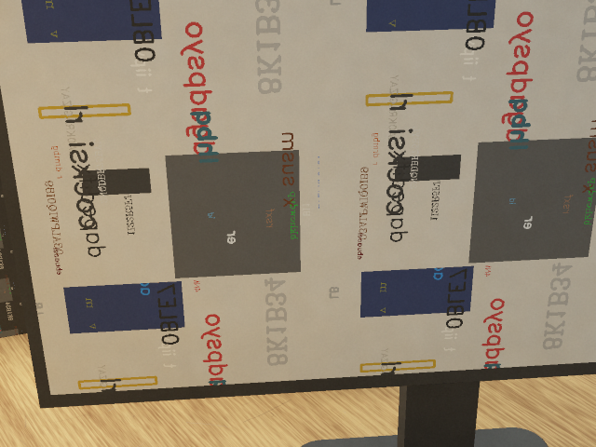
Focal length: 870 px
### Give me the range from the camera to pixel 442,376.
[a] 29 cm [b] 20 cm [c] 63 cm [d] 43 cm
[c]

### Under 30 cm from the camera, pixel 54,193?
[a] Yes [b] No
[b]

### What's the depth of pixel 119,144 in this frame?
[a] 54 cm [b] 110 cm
[a]

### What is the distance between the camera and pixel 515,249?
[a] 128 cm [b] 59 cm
[b]

